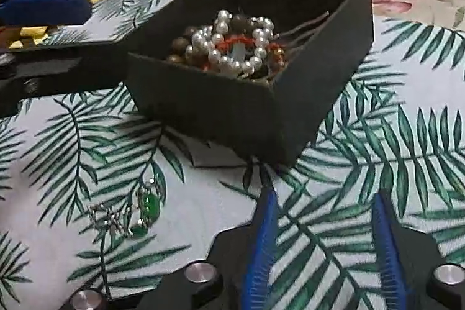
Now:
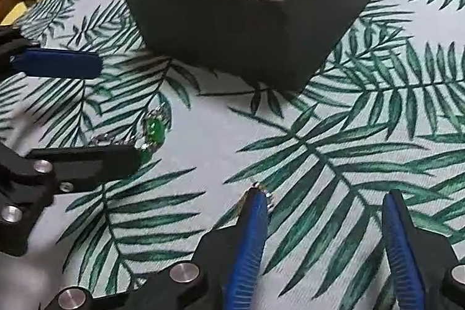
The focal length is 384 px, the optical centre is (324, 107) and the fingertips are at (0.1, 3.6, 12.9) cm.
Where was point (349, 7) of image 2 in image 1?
[340, 71]
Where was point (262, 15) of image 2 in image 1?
[254, 94]
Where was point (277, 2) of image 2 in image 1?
[264, 87]
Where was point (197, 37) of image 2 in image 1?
[189, 108]
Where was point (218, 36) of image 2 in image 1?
[209, 111]
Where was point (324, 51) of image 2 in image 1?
[316, 120]
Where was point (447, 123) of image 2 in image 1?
[438, 198]
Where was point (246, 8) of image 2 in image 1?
[238, 88]
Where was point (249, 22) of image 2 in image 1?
[240, 99]
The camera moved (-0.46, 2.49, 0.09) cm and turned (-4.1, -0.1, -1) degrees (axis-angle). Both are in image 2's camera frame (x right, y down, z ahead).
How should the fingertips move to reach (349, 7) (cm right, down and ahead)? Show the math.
Same point in image 1: (340, 71)
Lens distortion: too large to triangulate
Estimated depth: about 23.0 cm
Right of the camera = (x - centre x) * depth / focal length = (349 - 324) * 23.0 / 384 = 1.5 cm
Down from the camera = (y - centre y) * depth / focal length = (7 - 107) * 23.0 / 384 = -6.0 cm
From the fingertips = (right, down, depth) - fingertips = (1.5, -6.0, 23.0) - (0.1, 3.6, 12.9) = (1.4, -9.6, 10.1) cm
Between the fingers? no
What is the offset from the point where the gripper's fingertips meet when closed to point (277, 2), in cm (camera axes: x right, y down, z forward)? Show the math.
Same point in image 1: (264, 87)
Lens distortion: small
With the camera's turn undone = (264, 87) rotated by (4.1, 0.1, 1) degrees = (265, 58)
Disparity in y = 58 - 2 = 56 px
Pixels from centre = 58 - 107 = -49 px
Depth = (focal length * move down - pixels from centre * move ahead) / disparity = (384 * 2.49 - (-49) * 0.09) / 56 = (956.16 - (-4.41)) / 56 = 960.57 / 56 = 17.2 cm
Right of the camera: about -2.2 cm
Down from the camera: about -4.8 cm
From the fingertips = (right, down, depth) - fingertips = (-2.2, -4.8, 17.2) - (0.1, 3.6, 12.9) = (-2.3, -8.4, 4.3) cm
Between the fingers? no
